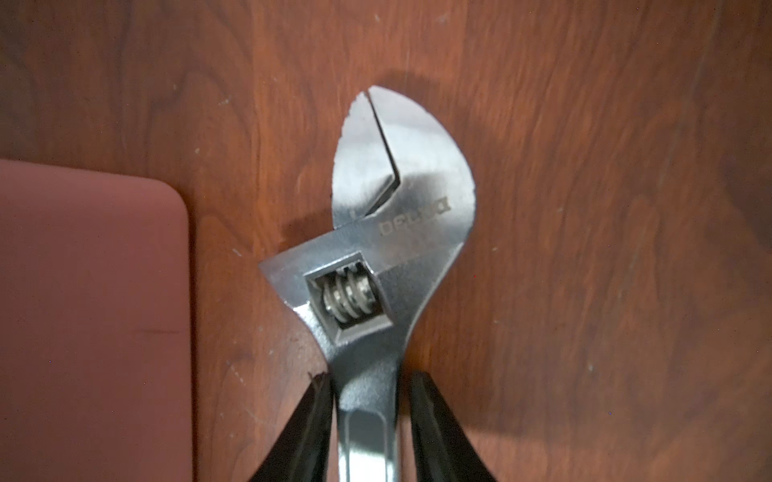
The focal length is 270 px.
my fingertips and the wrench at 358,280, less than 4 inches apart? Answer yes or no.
yes
